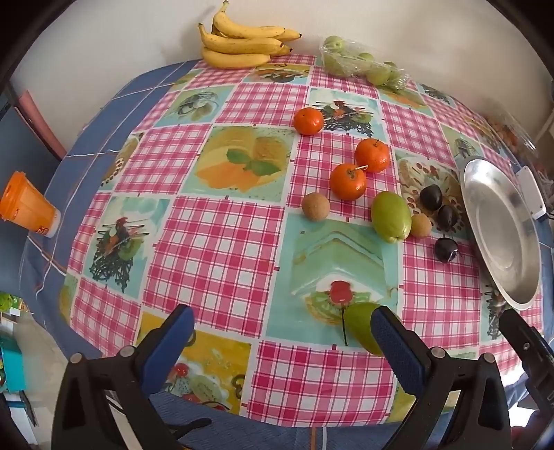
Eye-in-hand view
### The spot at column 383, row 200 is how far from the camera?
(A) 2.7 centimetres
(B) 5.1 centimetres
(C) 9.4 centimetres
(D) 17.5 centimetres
D

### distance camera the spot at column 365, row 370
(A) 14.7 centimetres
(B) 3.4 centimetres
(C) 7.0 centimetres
A

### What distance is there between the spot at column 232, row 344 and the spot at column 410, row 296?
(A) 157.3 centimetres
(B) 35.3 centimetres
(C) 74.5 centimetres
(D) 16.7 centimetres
D

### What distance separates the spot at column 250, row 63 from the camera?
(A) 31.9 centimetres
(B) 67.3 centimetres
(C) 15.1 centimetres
A

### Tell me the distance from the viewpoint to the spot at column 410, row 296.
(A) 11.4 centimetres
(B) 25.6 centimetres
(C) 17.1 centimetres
C

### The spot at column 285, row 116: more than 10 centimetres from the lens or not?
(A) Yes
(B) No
A

